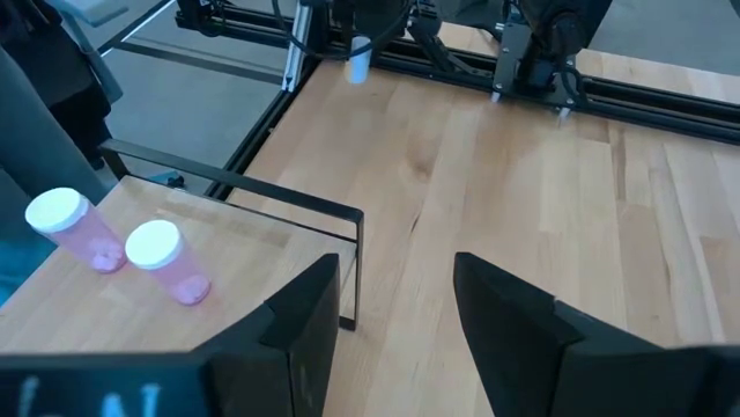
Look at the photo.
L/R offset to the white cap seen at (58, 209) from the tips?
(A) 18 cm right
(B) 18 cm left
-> B
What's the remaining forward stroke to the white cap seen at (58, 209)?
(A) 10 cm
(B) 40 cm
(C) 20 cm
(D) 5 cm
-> A
